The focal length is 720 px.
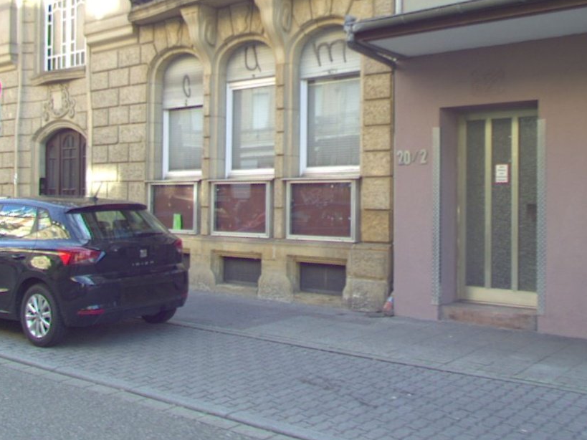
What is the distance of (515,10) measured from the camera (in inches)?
258

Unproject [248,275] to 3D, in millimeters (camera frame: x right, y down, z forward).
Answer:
(-653, 766, 10293)

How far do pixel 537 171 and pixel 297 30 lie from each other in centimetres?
366

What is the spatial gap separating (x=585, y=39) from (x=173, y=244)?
460cm

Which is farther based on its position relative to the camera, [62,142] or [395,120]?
[62,142]

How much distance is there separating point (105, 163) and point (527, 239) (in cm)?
717

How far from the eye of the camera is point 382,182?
28.8ft

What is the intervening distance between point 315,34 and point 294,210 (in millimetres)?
2345

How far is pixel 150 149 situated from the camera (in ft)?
37.6

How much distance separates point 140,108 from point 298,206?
3529mm

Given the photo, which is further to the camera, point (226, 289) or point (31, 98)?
point (31, 98)

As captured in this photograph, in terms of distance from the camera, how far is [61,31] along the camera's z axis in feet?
44.0

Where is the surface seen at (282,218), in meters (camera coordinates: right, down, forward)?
(-0.16, -0.02, 9.76)

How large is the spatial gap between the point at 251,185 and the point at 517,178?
373 centimetres

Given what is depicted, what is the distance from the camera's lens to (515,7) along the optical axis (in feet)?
21.5

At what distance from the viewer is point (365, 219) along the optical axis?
8860mm

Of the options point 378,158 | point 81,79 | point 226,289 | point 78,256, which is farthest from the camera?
point 81,79

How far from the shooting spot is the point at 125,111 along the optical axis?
11742mm

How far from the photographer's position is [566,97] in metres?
7.29

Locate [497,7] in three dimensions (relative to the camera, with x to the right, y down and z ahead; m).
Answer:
(1.89, -1.92, 6.65)

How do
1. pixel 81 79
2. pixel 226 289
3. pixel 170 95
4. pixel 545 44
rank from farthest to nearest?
pixel 81 79 > pixel 170 95 > pixel 226 289 > pixel 545 44

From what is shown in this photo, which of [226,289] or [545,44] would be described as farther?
[226,289]

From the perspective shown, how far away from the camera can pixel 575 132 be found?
7.23 meters
